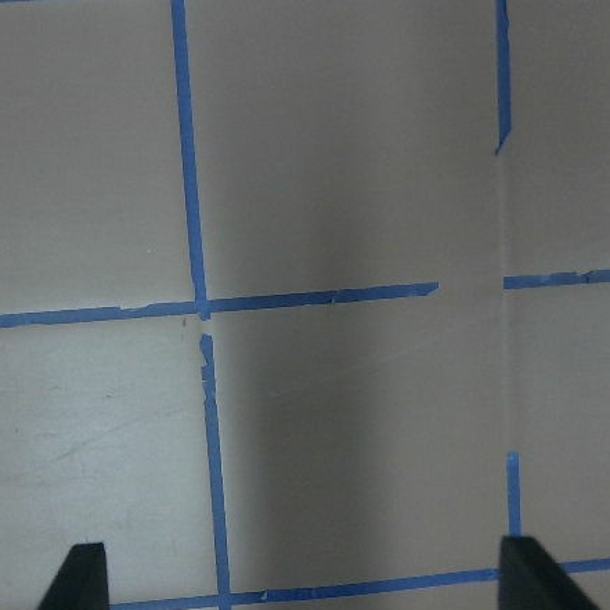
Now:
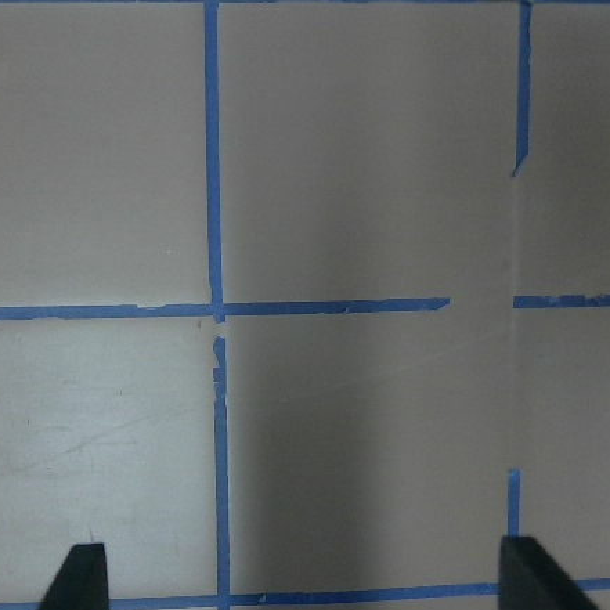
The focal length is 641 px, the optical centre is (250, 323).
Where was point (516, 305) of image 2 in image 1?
[507, 285]
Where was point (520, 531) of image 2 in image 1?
[521, 519]
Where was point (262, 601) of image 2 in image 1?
[263, 598]
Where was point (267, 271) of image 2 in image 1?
[250, 265]
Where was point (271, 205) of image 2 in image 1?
[251, 197]
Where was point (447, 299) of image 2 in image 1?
[436, 283]
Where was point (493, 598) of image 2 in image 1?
[495, 589]
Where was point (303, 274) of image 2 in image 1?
[287, 266]
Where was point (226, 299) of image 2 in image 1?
[210, 296]
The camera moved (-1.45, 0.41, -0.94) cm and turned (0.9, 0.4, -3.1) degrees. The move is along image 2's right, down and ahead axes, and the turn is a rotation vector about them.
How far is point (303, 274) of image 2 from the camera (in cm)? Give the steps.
Same point in image 1: (287, 266)
Lens distortion: small
Without the rotation = (287, 266) rotated by (-0.9, -0.4, 3.1) degrees = (285, 278)
Parallax in x = 285 - 303 = -18 px
Pixels from centre = 285 - 250 = 35 px
Depth = (focal length * move right - pixels from centre * move ahead) / parallax = (641 * (-1.45) - 35 * (-0.94)) / (-18) = (-929.45 - (-32.9)) / (-18) = -896.55 / (-18) = 49.8 cm
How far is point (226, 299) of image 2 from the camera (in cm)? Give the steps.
Same point in image 1: (210, 296)
Lens distortion: small
Without the rotation = (210, 296) rotated by (-0.9, -0.4, 3.1) degrees = (207, 304)
Parallax in x = 207 - 226 = -19 px
Pixels from centre = 207 - 250 = -43 px
Depth = (focal length * move right - pixels from centre * move ahead) / parallax = (641 * (-1.45) - (-43) * (-0.94)) / (-19) = (-929.45 - 40.42) / (-19) = -969.87 / (-19) = 51.0 cm
